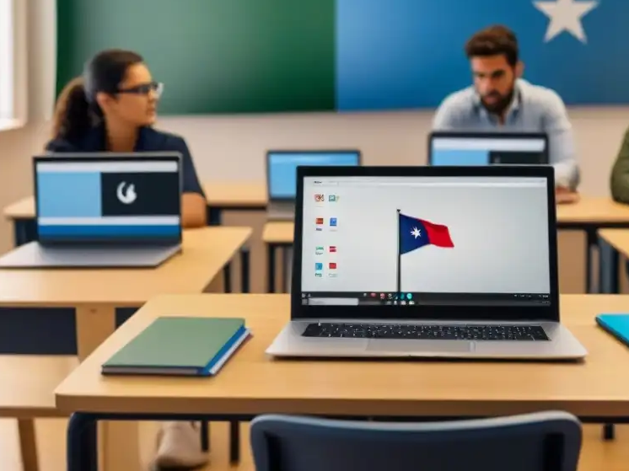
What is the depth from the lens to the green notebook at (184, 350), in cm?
148.6
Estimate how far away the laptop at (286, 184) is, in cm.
334.6
